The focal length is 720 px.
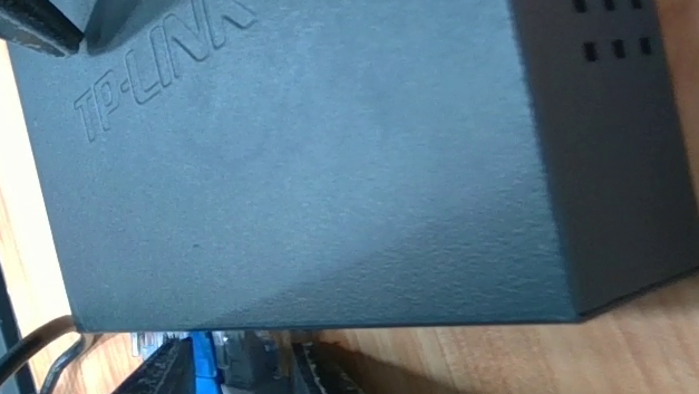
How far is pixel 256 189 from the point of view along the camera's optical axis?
0.344 ft

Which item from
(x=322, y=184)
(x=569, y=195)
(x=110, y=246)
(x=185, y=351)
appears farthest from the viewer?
(x=110, y=246)

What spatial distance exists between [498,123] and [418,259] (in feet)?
0.062

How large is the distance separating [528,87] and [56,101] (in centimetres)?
12.6

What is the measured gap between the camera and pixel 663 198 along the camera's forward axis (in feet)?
0.264

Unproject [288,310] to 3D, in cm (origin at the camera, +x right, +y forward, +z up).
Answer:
(-0.9, 10.4, -1.7)

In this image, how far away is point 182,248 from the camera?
0.126m

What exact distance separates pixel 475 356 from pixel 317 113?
49 millimetres

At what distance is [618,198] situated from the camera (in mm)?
75

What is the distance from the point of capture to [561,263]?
2.72 inches

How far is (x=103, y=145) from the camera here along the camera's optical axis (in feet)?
0.480

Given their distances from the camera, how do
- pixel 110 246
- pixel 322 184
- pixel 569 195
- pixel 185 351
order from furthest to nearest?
pixel 110 246
pixel 185 351
pixel 322 184
pixel 569 195

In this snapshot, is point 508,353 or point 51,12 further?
point 51,12

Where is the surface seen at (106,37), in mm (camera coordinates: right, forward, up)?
(-47, 136, 30)

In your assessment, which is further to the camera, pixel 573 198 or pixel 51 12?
pixel 51 12

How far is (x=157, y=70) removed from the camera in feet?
0.400

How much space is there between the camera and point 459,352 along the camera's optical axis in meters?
0.117

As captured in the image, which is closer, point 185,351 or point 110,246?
point 185,351

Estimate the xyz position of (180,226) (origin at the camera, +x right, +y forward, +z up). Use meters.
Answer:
(-0.030, 0.125, -0.005)

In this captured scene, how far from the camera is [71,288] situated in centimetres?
17.9

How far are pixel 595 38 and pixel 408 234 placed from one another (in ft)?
0.089

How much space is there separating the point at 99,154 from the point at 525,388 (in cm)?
9.6

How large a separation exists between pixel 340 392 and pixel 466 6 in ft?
0.201
